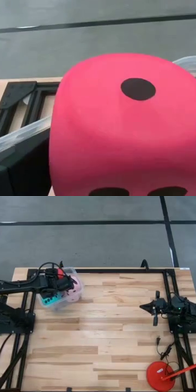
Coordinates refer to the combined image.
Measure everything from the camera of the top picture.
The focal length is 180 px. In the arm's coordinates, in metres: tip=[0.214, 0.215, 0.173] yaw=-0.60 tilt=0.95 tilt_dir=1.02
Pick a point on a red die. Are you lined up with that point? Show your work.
Red die: at (137, 125)
Spot straight below the gripper: (132, 130)
Error right in the image ≈ 0.001 m
Error up in the image ≈ -0.014 m (measured in the arm's xy plane; from this camera angle, the point appears above the landing spot)
Image right, in the arm's axes = (cos(yaw), sin(yaw)) = (cos(-0.60), sin(-0.60)) = (0.825, -0.565)
Image up, in the arm's axes = (-sin(yaw), cos(yaw)) = (0.565, 0.825)
Move = error right · image right + error up · image up = 0.001 · (0.825, -0.565) + (-0.014) · (0.565, 0.825) = (-0.007, -0.012) m
Target = tip + move = (0.214, 0.215) + (-0.007, -0.012) = (0.207, 0.203) m
Distance to move = √((-0.007)² + (-0.012)²) = 0.014 m
Lined up (within 0.02 m)? 0.014 < 0.02, so yes
